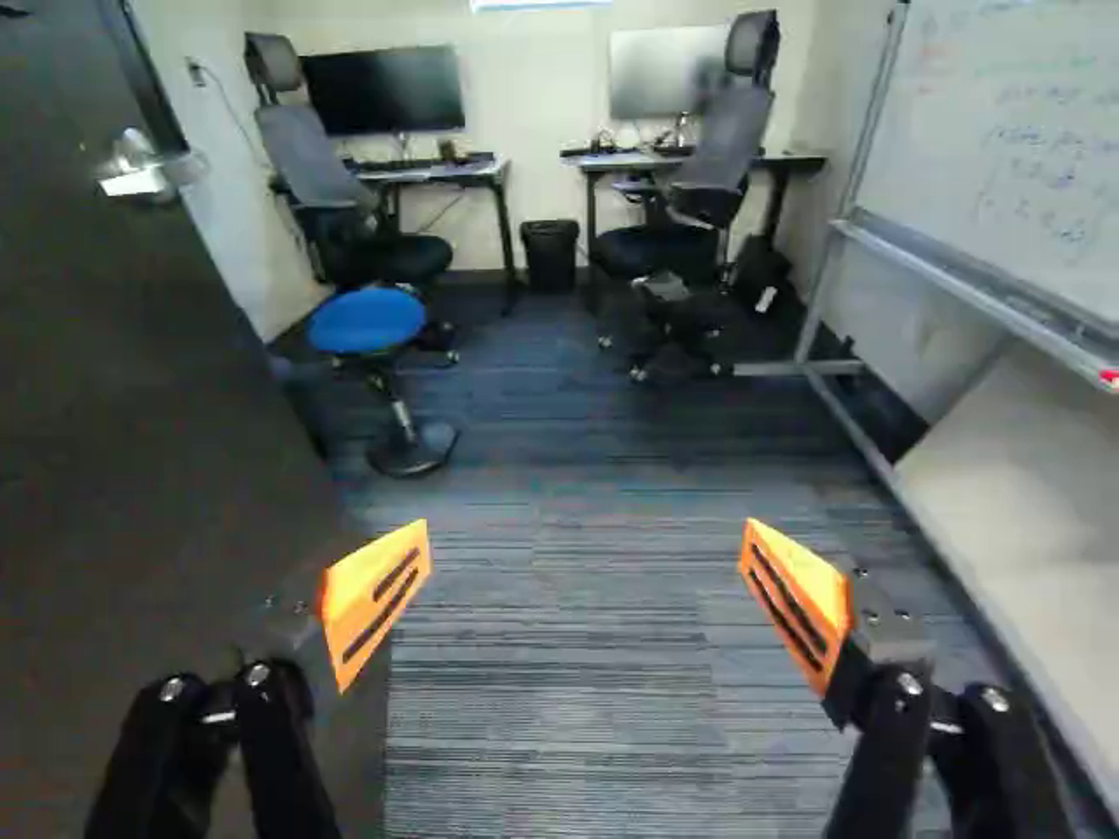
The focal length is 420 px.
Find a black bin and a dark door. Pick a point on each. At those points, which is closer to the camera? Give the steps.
Black bin: at (553, 254), depth ≈ 269.1 cm
Dark door: at (158, 402), depth ≈ 42.1 cm
Compare the depths: 42.1 < 269.1
Closer: dark door
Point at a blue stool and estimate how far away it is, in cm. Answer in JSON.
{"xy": [368, 322], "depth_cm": 118.6}
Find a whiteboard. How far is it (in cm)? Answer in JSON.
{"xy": [1014, 158], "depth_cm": 83.0}
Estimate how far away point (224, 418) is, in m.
0.532
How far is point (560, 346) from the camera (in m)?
2.214
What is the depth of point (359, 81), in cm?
219.0
